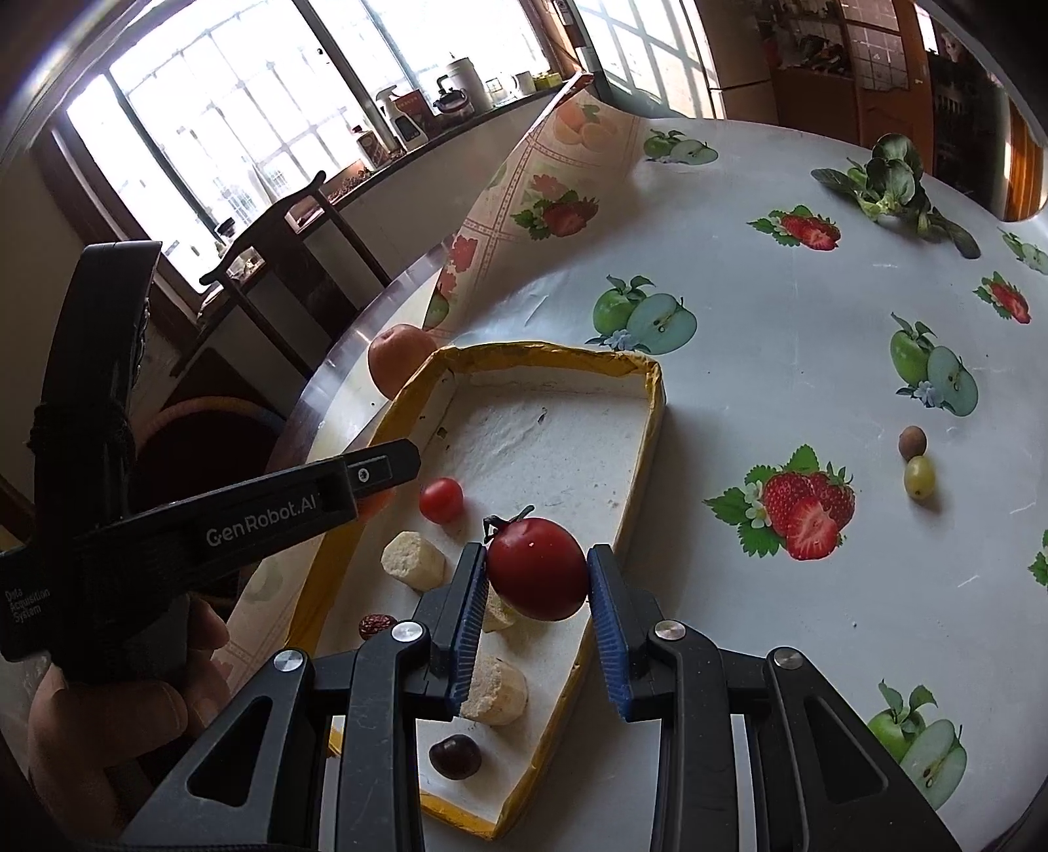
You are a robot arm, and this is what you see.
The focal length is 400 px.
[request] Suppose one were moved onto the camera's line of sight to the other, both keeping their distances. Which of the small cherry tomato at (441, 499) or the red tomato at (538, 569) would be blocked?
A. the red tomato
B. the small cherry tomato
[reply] B. the small cherry tomato
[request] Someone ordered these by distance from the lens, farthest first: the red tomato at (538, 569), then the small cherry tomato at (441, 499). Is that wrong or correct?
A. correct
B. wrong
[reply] B. wrong
